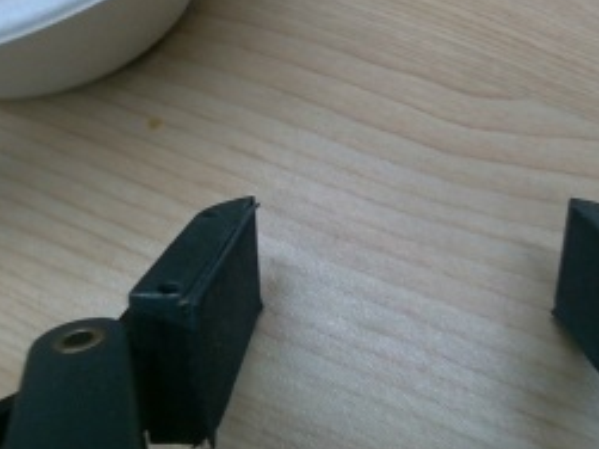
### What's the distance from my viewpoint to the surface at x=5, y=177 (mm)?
138 mm.

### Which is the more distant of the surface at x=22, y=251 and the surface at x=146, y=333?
The surface at x=22, y=251.

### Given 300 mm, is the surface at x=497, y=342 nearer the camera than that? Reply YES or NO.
YES.

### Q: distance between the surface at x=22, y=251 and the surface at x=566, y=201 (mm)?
128 mm.

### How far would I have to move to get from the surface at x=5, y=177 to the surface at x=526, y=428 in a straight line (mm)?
134 mm.

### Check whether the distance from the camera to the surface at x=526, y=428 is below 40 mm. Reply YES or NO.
NO.

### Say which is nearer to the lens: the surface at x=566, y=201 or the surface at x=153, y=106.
The surface at x=566, y=201.

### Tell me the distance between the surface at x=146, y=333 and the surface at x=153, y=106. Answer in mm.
87 mm.

